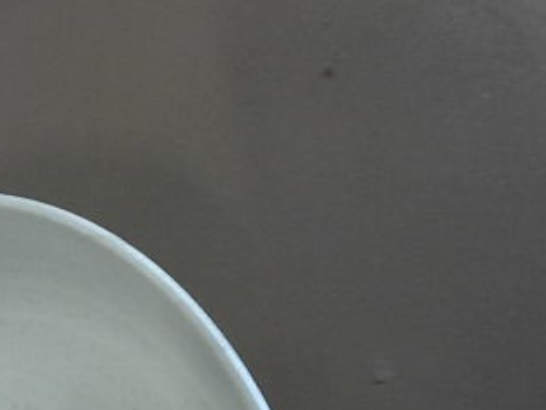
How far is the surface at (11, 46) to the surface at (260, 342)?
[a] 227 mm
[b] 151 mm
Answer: [b] 151 mm
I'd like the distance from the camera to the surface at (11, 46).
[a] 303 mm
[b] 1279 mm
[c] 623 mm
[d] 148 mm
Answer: [a] 303 mm
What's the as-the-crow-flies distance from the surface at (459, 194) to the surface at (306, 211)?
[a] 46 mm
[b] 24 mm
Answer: [a] 46 mm
